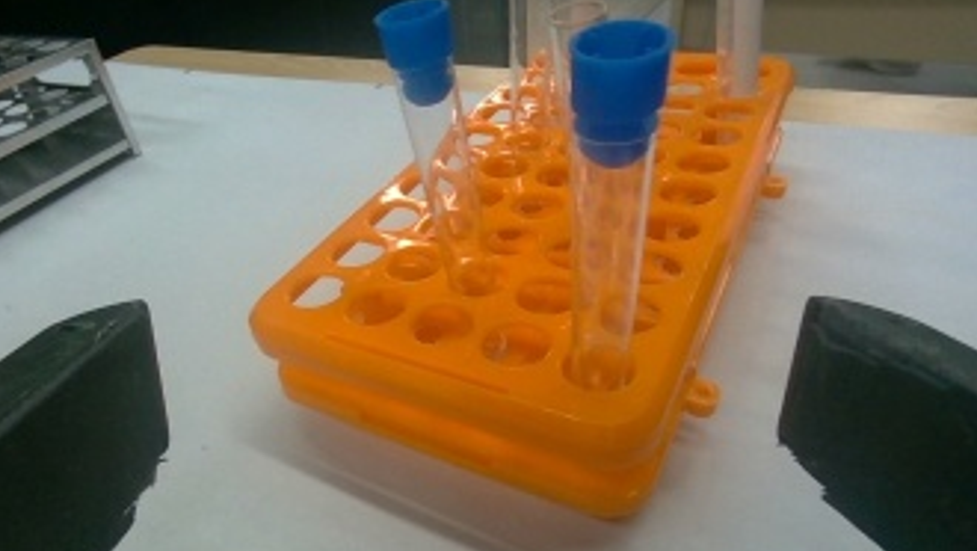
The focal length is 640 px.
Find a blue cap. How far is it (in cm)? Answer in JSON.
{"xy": [415, 25], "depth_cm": 13.9}
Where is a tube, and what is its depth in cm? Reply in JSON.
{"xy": [608, 217], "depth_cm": 12.2}
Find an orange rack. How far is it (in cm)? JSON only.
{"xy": [427, 362], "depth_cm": 17.2}
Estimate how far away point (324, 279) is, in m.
0.209
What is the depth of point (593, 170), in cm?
11.4
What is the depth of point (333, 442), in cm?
21.8
